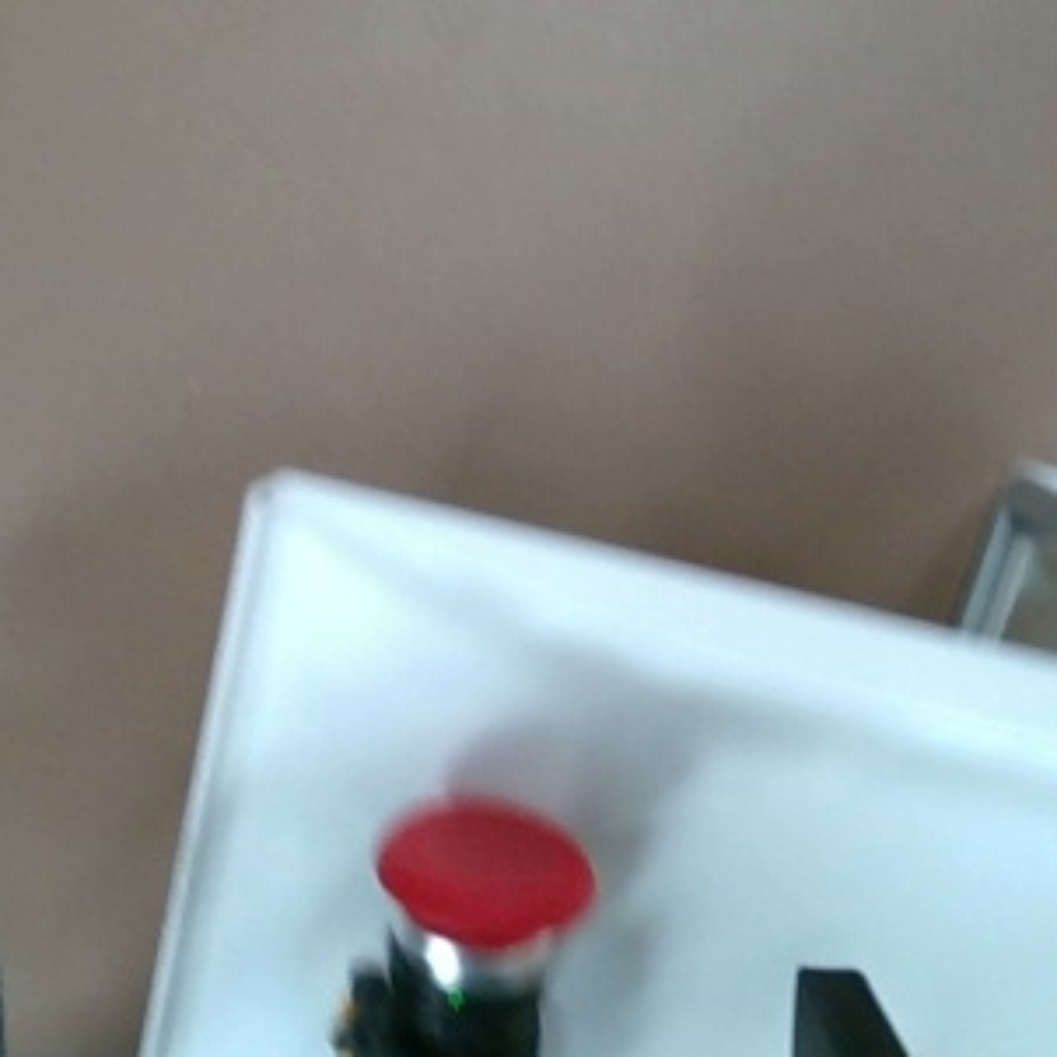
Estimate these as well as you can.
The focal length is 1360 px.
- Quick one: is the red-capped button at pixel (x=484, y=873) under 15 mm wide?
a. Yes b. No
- b
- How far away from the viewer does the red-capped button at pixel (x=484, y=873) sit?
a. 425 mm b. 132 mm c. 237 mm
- c
